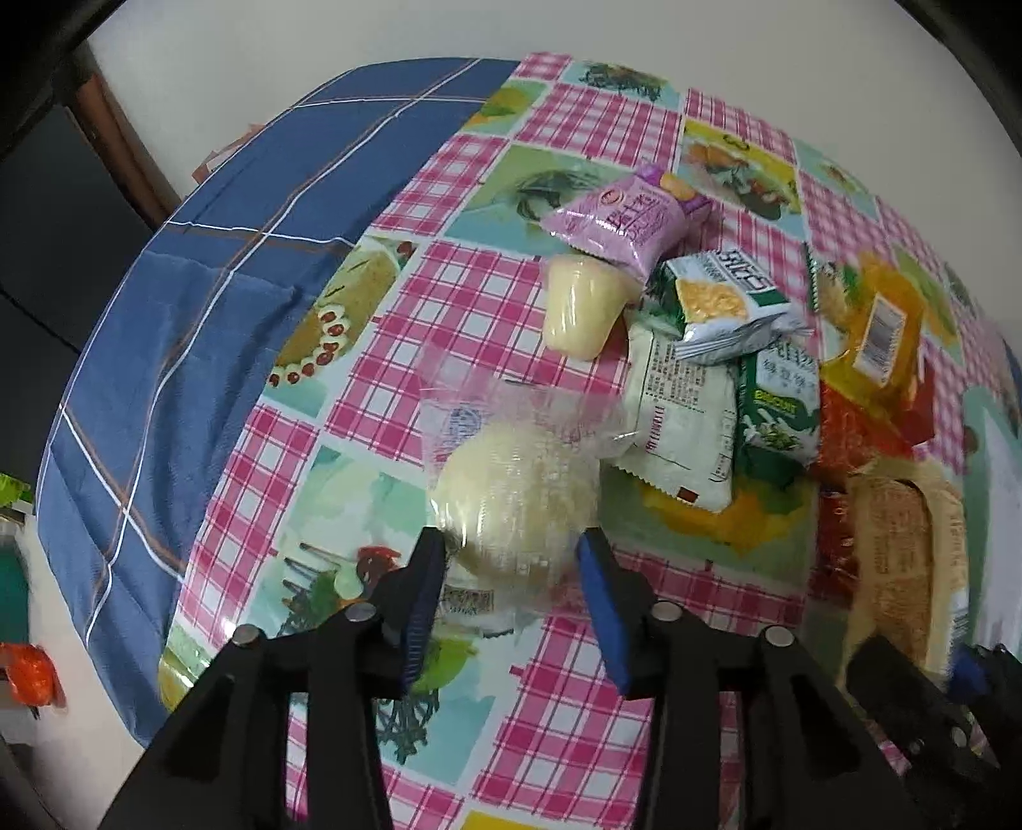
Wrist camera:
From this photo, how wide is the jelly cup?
1.3 in
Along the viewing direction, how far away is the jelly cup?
6.1 in
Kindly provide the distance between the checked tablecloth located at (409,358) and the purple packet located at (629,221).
5.0 in
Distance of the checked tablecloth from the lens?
7.0 in
